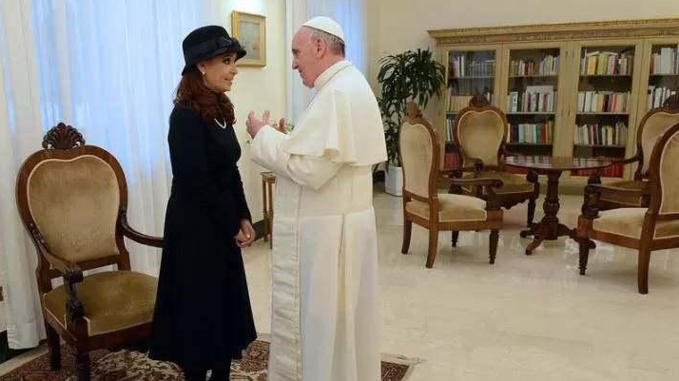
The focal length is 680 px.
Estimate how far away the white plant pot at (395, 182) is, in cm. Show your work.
Edge pixels: (393, 165), (393, 196)
Real span ≈ 37.2 cm
Span in pixels = 196 − 165 = 31 px
Depth = focal length × real span ÷ span in pixels = 680 × 37.2 ÷ 31 = 816.0 cm
